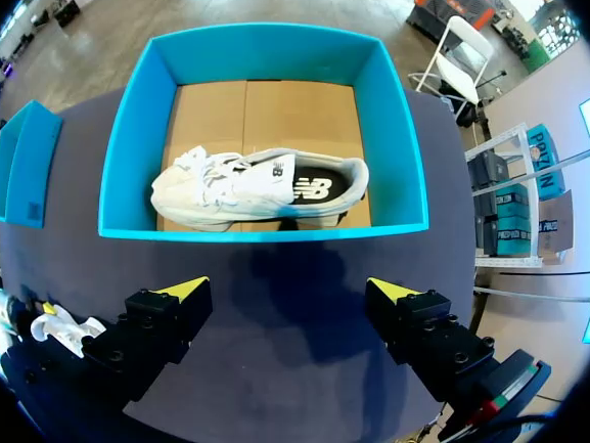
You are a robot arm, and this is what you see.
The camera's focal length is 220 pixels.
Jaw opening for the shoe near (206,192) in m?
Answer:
0.077
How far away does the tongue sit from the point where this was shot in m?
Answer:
0.217
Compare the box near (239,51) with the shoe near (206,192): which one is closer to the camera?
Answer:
shoe
